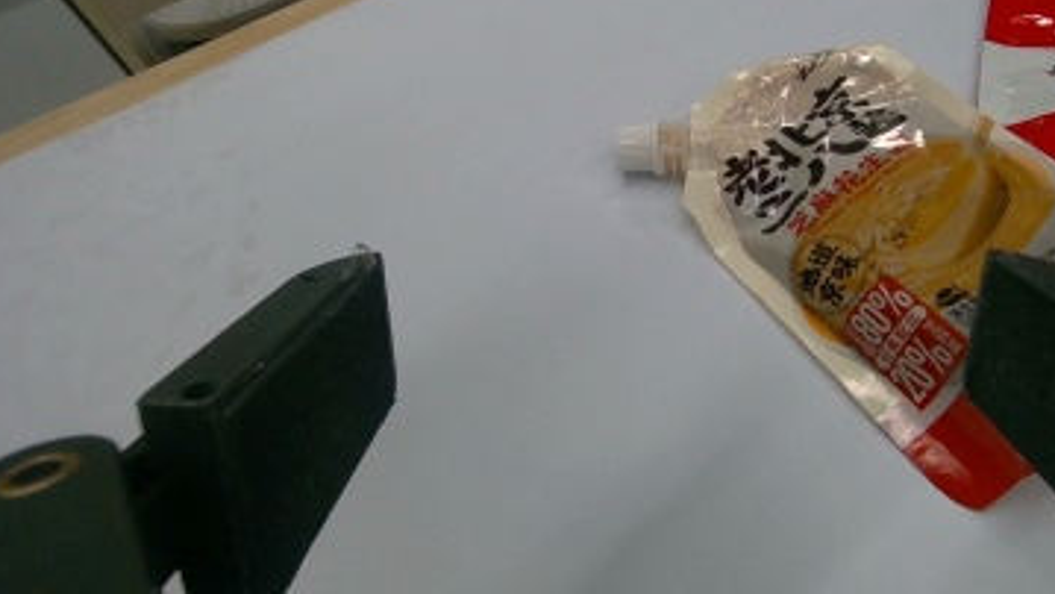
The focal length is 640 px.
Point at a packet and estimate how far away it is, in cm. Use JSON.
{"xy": [862, 186], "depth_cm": 19.5}
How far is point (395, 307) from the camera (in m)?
0.220
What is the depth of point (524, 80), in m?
0.299
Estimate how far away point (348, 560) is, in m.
0.165
